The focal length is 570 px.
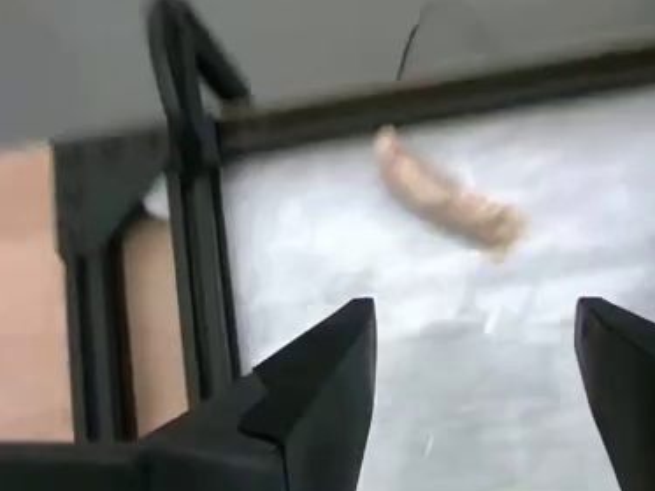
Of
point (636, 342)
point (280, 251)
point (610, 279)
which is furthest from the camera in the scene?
point (280, 251)

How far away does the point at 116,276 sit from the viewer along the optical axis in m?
0.31

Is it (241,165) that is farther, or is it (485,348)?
(241,165)

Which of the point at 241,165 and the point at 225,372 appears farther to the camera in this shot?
the point at 241,165

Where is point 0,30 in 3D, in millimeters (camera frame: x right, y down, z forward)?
(-735, -493, 1422)

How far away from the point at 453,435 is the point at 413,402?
25 mm

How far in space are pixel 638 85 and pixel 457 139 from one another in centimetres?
10.1

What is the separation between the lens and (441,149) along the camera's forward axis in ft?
0.98

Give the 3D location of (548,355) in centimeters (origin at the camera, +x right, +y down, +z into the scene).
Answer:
(11.0, 5.5, 27.1)

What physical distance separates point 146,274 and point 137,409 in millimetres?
67

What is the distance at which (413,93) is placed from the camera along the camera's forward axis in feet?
0.97

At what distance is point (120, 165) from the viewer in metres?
0.30

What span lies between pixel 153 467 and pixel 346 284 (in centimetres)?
26.1

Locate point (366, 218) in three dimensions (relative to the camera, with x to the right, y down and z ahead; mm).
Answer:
(21, -14, 302)

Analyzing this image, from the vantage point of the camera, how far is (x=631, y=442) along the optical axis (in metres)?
0.08

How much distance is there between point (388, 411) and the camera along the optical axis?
0.28 meters

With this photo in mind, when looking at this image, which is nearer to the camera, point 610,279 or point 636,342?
point 636,342

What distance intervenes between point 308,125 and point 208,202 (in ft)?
0.21

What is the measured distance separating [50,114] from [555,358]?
1.34m

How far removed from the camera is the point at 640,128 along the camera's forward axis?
28.0 centimetres

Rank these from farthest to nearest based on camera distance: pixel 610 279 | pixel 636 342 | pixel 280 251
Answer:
pixel 280 251
pixel 610 279
pixel 636 342

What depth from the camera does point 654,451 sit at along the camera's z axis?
0.07m

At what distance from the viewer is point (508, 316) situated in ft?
0.91
